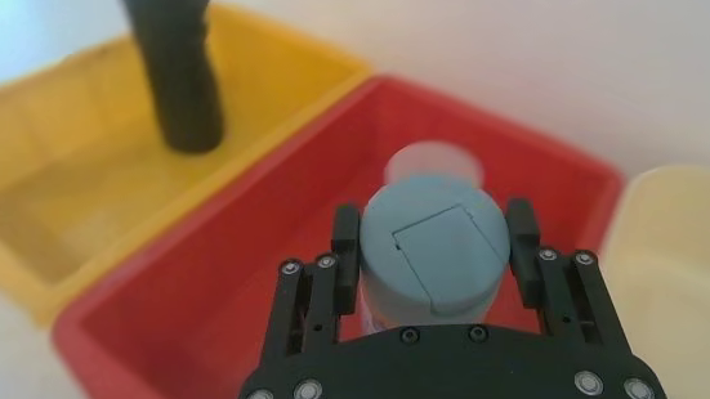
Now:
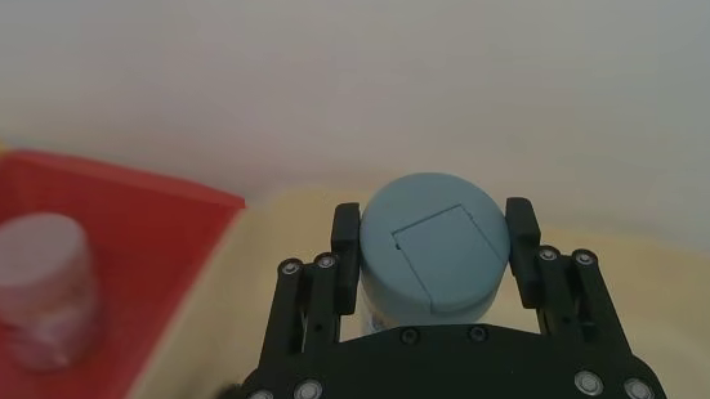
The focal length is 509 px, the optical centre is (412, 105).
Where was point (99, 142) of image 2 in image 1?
[421, 15]
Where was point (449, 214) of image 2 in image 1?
moved
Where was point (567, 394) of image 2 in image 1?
on the gripper
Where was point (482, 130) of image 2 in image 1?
out of view
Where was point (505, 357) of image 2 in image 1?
on the gripper
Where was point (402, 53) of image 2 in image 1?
out of view
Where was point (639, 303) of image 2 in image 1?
out of view
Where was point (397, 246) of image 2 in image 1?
moved
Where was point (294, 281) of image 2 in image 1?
on the gripper
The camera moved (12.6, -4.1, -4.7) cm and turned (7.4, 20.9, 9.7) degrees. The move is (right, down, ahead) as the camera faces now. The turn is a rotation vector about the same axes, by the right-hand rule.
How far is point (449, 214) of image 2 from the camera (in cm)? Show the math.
Match in image 1: it moved, so can't triangulate
Estimated depth ≈ 15.9 cm
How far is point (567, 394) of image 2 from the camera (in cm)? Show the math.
Match in image 1: it moves with the camera, so can't triangulate
Estimated depth ≈ 9.6 cm
